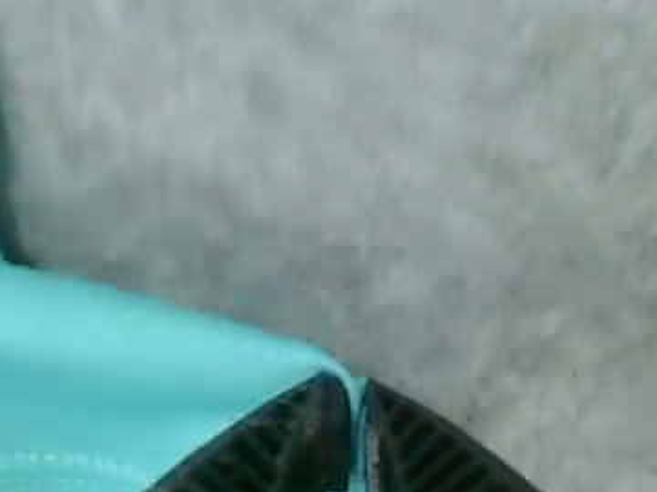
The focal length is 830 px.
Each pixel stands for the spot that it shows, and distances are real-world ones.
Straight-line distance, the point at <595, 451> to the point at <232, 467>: three inches.
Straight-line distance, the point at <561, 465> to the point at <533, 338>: one inch.
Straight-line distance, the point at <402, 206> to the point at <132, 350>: two inches.
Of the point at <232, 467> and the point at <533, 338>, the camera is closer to the point at <232, 467>.
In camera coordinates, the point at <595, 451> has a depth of six inches.
